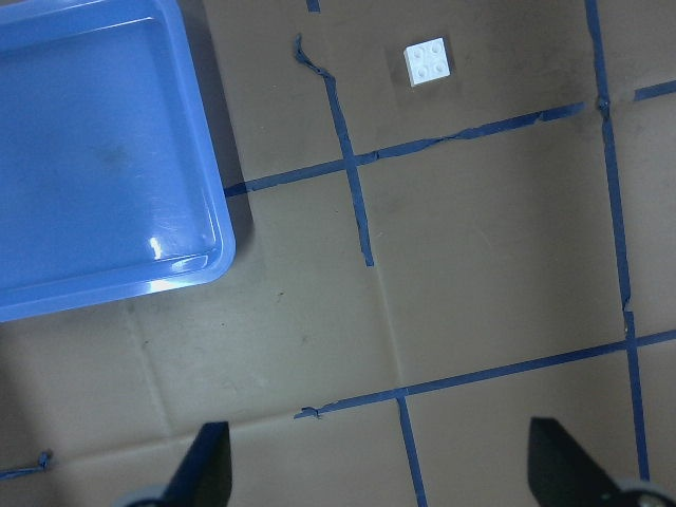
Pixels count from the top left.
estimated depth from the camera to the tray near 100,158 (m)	0.46
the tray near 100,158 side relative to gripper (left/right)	left
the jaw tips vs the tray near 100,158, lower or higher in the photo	lower
